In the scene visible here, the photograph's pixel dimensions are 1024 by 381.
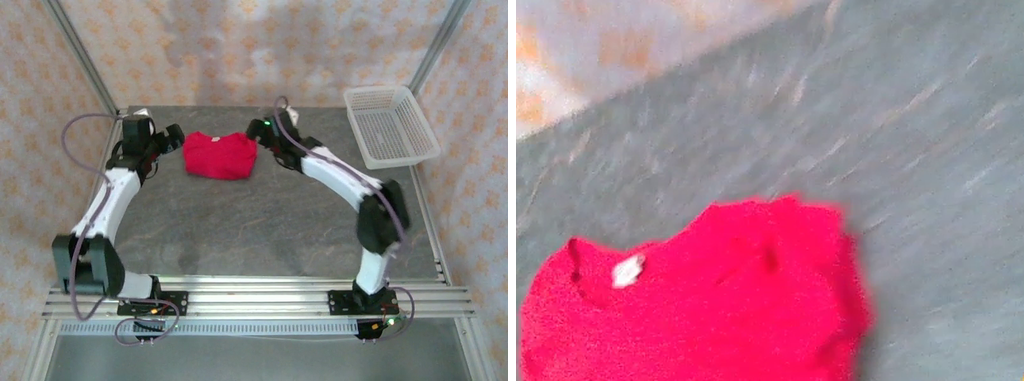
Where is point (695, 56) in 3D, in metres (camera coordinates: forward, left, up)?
(0.450, 0.067, 0.120)

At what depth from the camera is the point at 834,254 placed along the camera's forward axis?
0.282 meters

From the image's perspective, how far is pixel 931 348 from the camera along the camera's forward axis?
0.262m

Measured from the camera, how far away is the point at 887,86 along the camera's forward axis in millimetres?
338

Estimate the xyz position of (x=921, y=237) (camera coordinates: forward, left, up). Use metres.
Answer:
(0.288, -0.088, -0.027)

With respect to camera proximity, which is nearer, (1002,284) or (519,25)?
(1002,284)

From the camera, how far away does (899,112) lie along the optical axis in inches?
12.84

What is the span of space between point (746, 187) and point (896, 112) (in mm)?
118

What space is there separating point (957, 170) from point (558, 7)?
329 millimetres

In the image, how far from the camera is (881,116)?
0.331 m

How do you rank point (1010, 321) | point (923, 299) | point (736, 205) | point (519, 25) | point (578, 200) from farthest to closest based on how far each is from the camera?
point (578, 200) → point (519, 25) → point (736, 205) → point (923, 299) → point (1010, 321)

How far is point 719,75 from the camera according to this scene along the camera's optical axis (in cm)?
42.4

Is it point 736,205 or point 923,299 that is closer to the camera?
point 923,299

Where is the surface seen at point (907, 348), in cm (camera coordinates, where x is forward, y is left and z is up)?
(26.8, -7.5, -8.7)

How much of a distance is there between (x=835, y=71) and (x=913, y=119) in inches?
2.96

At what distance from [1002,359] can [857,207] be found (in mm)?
120

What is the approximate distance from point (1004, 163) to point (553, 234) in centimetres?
37.9

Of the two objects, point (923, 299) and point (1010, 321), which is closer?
point (1010, 321)

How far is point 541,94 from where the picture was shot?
486 millimetres

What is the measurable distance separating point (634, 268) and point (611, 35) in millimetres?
217

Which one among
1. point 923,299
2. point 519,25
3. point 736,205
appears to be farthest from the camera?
point 519,25

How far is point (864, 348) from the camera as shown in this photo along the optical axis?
10.96 inches

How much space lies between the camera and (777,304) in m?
0.280
